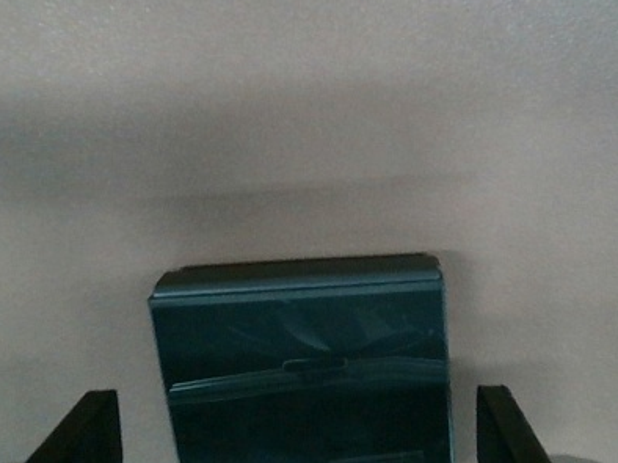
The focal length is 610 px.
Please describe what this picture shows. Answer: A dark, glossy, teal-tinted box-like object rests against a plain greyish-beige surface, with a black gripper finger visible at each lower corner.
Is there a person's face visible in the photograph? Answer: No, there is not.
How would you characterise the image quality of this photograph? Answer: Dim, soft and somewhat grainy.
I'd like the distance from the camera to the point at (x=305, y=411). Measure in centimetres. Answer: 14.5 cm
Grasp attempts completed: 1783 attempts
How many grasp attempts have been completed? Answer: A total of 1783 grasp attempts have been completed.
